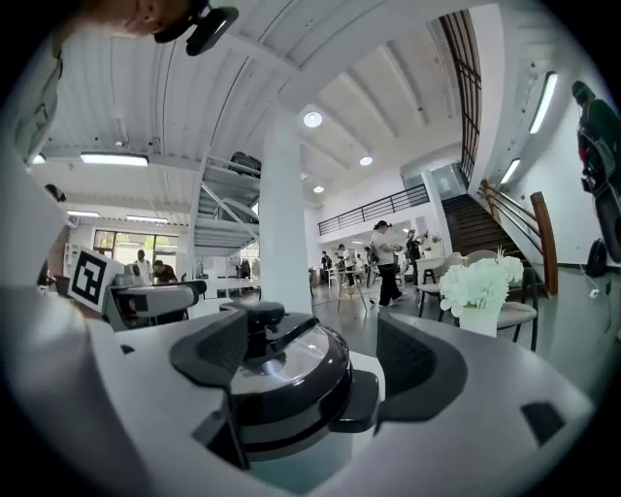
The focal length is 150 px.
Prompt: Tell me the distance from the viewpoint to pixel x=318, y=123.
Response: Around 3.56 m.

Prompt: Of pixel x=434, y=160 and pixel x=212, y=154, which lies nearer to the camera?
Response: Looks like pixel x=212, y=154.

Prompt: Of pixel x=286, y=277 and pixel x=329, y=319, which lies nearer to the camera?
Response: Pixel x=286, y=277, I think.

